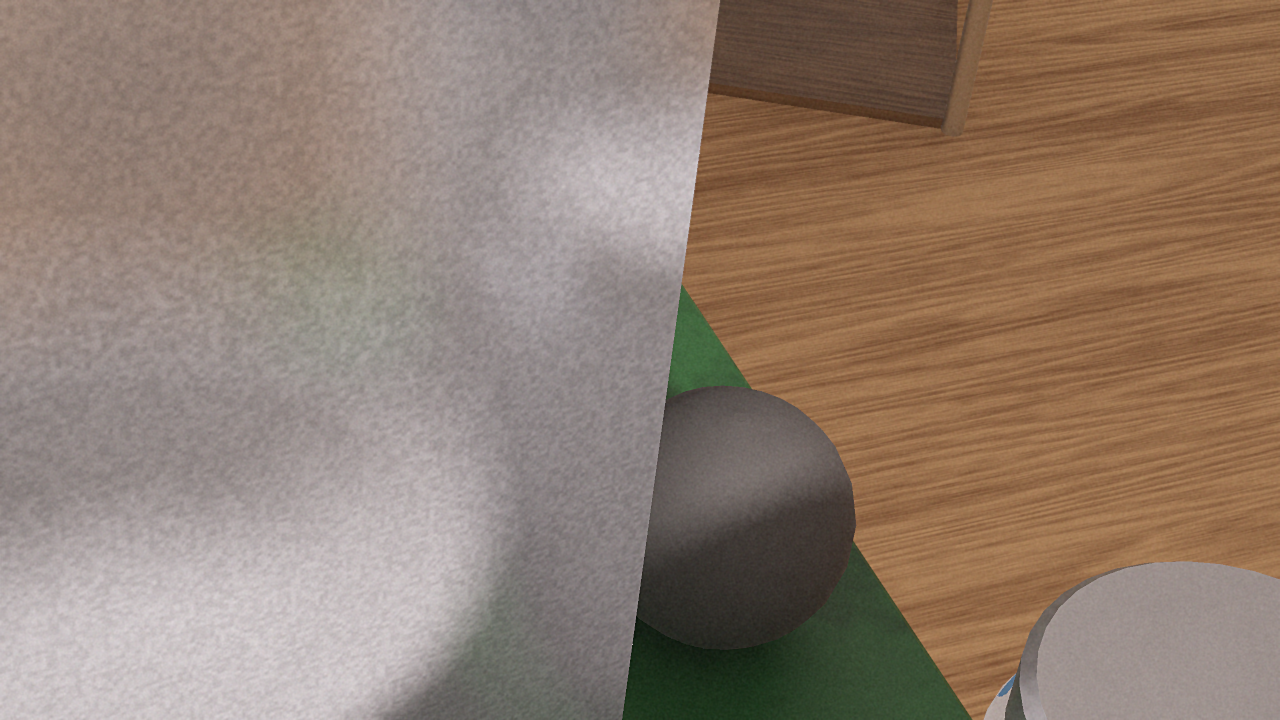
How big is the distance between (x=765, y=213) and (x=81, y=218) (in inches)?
63.89

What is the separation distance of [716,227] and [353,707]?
1.523m

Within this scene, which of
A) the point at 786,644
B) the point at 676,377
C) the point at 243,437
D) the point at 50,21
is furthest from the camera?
the point at 676,377

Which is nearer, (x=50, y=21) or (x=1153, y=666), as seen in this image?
(x=50, y=21)

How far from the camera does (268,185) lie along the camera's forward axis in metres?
0.246

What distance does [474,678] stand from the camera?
0.322m

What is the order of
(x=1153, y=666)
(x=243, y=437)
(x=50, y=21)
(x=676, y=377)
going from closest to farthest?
(x=50, y=21) → (x=243, y=437) → (x=1153, y=666) → (x=676, y=377)

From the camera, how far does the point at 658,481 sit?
41.9 cm

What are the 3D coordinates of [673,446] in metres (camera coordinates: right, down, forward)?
(0.007, 0.017, 0.421)

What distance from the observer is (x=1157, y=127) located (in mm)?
2023

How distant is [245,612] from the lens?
0.943ft

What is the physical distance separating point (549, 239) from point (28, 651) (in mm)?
85

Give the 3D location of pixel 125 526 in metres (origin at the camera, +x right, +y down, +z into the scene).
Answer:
(-0.065, 0.021, 0.267)

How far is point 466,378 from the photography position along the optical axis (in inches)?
11.12

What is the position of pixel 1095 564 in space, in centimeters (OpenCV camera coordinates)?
(33.1, 14.8, 153.6)

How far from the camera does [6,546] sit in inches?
10.18

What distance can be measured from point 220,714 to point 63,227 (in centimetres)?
9.0

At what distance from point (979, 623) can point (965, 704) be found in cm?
7.9

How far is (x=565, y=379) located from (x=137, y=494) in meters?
0.061

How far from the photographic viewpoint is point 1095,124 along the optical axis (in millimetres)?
2016

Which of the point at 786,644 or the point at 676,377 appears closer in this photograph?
the point at 786,644

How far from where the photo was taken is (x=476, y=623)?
315mm

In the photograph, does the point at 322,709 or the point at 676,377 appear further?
the point at 676,377
